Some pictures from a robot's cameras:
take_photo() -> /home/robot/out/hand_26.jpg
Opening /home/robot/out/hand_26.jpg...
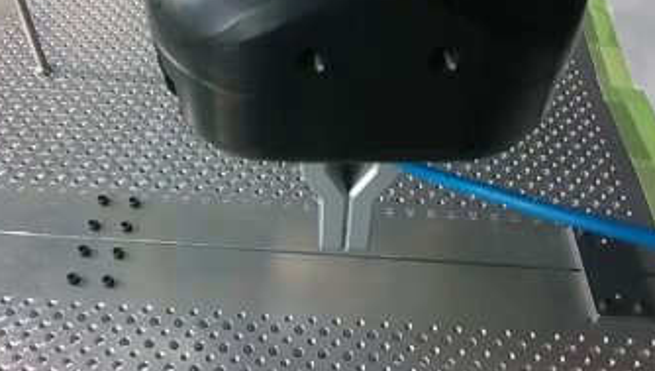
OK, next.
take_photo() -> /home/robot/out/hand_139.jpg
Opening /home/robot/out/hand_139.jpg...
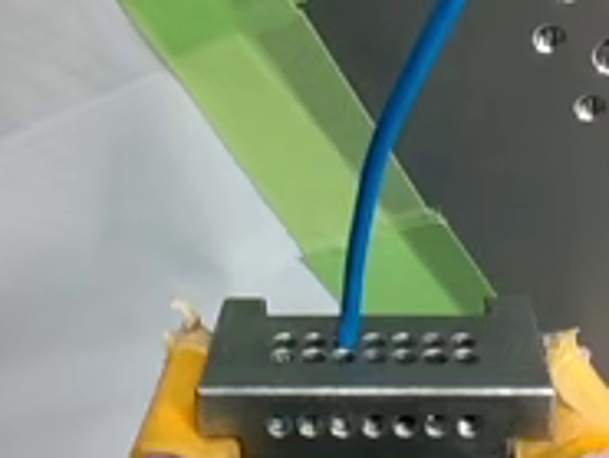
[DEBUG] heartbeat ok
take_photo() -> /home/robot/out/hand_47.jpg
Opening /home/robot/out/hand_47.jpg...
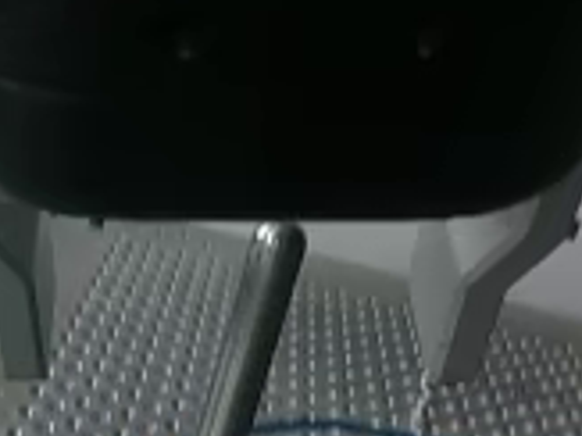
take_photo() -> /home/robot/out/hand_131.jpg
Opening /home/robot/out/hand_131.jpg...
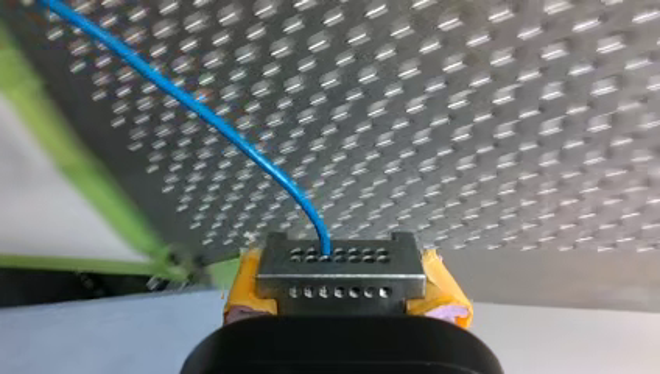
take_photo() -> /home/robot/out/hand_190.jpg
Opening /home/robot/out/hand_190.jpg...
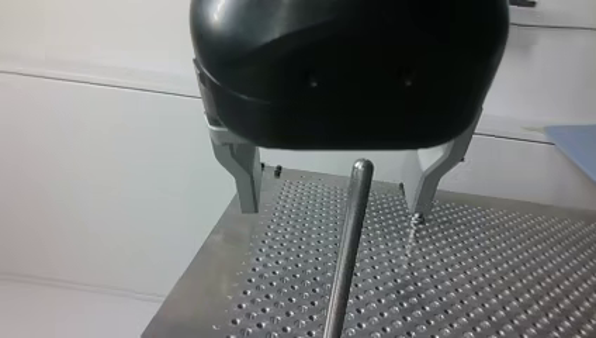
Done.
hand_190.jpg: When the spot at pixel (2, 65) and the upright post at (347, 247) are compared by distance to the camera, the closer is the upright post at (347, 247).
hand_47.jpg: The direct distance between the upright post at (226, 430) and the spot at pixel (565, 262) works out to 100.9 cm.
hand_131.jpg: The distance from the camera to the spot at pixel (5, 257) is 53.4 cm.
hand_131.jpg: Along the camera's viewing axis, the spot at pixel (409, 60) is 21.5 cm out.
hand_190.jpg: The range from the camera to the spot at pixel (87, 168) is 125.0 cm.
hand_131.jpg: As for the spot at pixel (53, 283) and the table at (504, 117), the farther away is the spot at pixel (53, 283).
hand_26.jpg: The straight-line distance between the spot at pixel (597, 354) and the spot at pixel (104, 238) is 43.4 cm.
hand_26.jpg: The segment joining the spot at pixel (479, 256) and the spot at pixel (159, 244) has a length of 29.3 cm.
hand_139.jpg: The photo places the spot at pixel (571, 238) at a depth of 24.6 cm.
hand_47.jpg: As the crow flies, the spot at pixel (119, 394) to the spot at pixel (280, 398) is 8.0 cm.
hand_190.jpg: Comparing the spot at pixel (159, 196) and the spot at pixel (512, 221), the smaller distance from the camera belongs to the spot at pixel (512, 221).
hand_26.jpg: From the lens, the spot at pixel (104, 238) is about 53.8 cm away.
